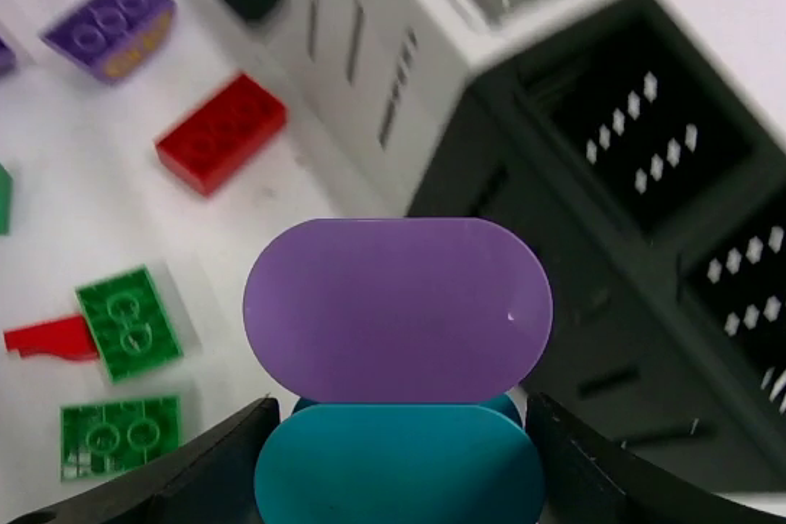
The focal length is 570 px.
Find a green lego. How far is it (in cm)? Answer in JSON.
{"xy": [123, 310], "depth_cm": 25.9}
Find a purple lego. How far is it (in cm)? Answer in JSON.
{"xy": [107, 35], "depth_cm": 29.6}
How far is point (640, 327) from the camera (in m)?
0.21
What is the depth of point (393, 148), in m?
0.28
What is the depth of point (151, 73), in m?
0.31
